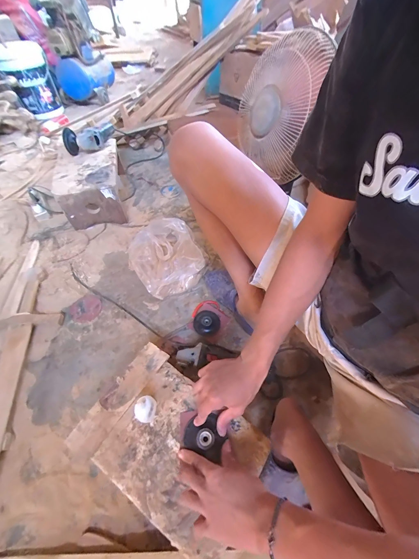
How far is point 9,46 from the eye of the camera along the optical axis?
52.33 inches

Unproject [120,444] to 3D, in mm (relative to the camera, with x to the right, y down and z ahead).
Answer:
(-167, 311, 444)

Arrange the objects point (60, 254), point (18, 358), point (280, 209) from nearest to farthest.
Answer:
point (280, 209) → point (18, 358) → point (60, 254)

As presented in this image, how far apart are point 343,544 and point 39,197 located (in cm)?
136.4

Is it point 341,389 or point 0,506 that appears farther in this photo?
point 0,506

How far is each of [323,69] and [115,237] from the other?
2.735 ft

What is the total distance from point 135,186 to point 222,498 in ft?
3.993

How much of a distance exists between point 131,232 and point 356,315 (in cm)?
88.3

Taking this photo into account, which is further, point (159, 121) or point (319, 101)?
point (159, 121)

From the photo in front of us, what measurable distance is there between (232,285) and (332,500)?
518 millimetres

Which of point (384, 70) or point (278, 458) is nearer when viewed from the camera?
point (384, 70)

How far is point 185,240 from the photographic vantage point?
0.757 meters

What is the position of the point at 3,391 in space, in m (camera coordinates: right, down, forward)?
(-0.562, 0.305, 0.640)

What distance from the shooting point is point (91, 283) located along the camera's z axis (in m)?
0.849

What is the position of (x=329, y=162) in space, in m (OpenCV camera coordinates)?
(0.136, -0.132, 0.265)

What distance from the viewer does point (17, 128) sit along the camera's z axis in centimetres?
147.5

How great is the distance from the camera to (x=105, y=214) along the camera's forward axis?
38.26 inches

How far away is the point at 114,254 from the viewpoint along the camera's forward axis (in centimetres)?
91.9

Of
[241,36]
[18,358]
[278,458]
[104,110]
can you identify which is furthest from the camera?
[104,110]

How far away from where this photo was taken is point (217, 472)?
13.97 inches

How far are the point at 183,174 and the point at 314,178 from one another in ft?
0.788

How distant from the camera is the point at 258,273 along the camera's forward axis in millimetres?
515

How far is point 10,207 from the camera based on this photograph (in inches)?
43.03
